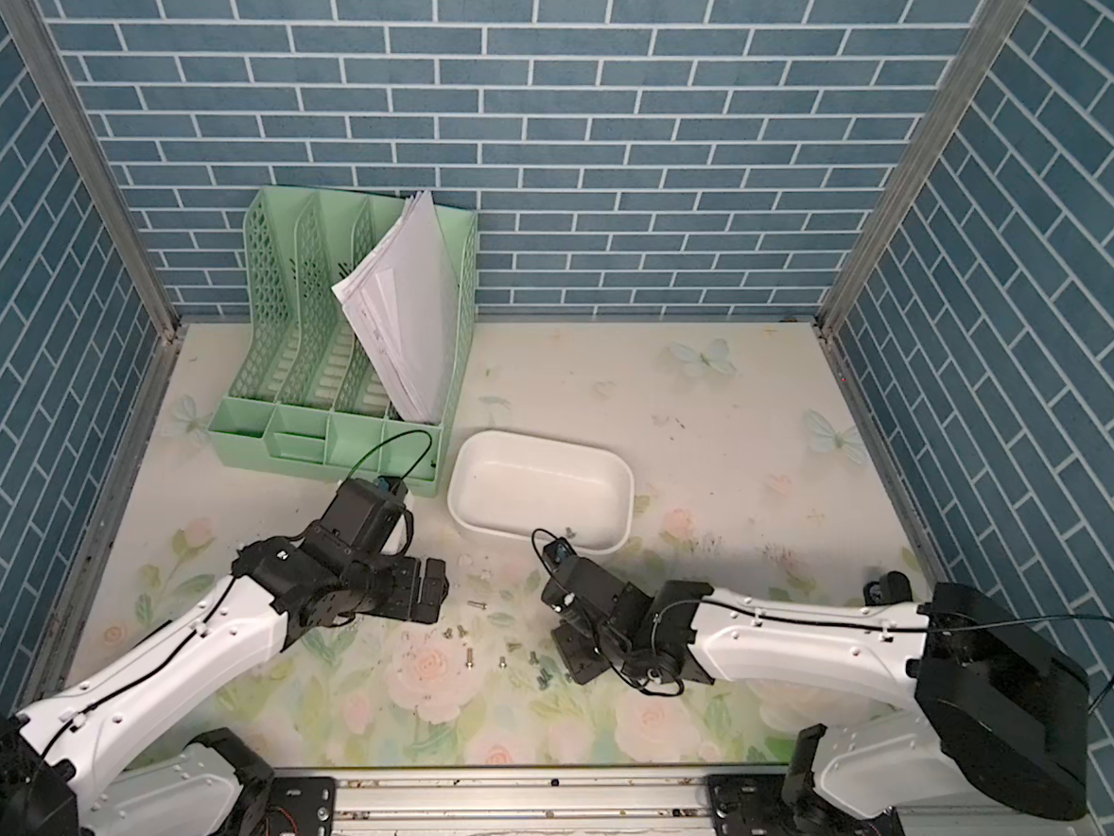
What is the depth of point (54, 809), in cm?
39.1
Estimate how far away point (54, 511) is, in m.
0.938
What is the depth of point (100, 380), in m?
1.055
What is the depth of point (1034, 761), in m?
0.422
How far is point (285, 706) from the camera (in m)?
0.825
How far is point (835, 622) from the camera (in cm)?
51.8
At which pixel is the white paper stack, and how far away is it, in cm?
(399, 300), 92.3 cm
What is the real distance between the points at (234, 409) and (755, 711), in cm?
79.9
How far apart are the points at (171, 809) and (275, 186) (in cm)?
80.8
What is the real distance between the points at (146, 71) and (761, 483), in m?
1.031
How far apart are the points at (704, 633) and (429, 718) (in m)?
0.384
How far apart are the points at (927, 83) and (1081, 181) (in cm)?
26.7
